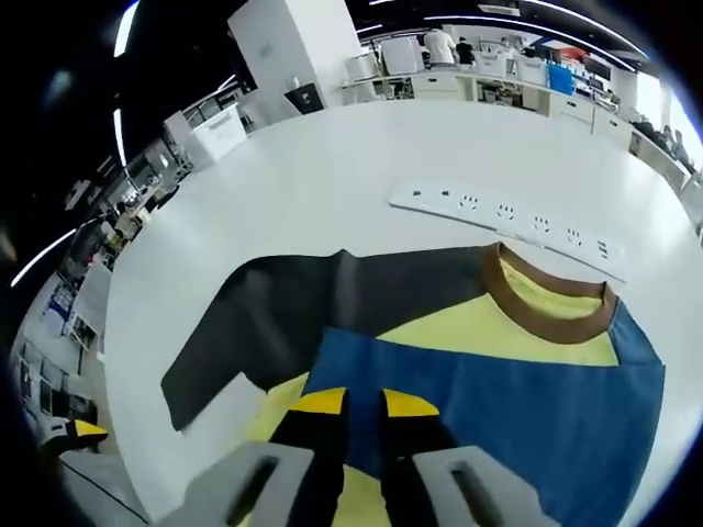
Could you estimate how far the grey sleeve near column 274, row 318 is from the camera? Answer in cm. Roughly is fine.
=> That's 19 centimetres.
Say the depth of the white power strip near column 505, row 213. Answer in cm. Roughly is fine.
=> It's roughly 20 centimetres from the lens.
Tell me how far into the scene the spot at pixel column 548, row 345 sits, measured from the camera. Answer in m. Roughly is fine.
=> It's about 0.12 metres away.
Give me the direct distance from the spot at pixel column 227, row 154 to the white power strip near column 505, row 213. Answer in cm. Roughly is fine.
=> Close to 115 centimetres.
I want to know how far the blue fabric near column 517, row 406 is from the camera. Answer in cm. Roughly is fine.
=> Roughly 10 centimetres from the viewpoint.
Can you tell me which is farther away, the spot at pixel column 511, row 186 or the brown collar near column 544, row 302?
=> I think the spot at pixel column 511, row 186.
